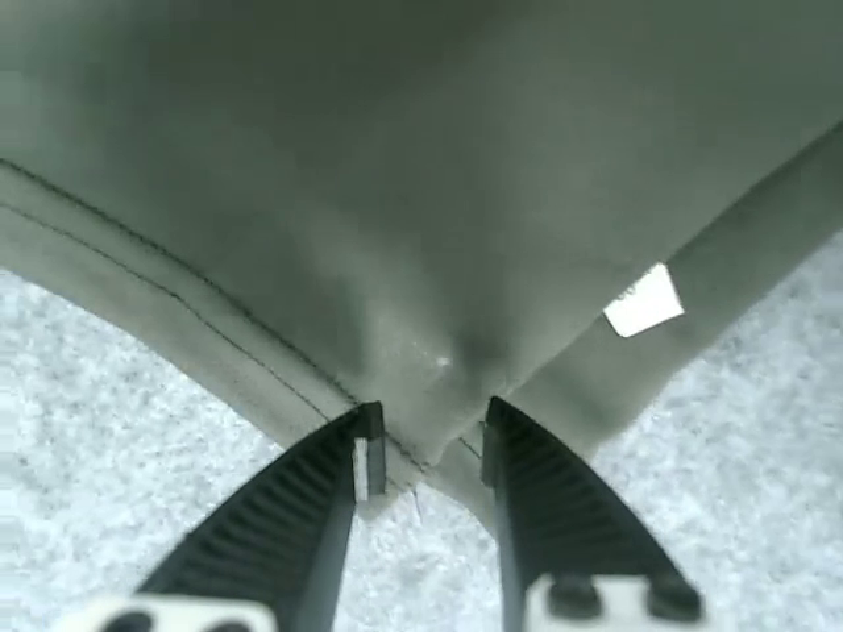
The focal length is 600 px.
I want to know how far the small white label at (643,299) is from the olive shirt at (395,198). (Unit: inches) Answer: 2.2 in
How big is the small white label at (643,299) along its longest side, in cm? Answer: 1.5 cm
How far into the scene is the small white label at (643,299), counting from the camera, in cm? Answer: 12.7 cm
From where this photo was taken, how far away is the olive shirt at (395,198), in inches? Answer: 4.9 in
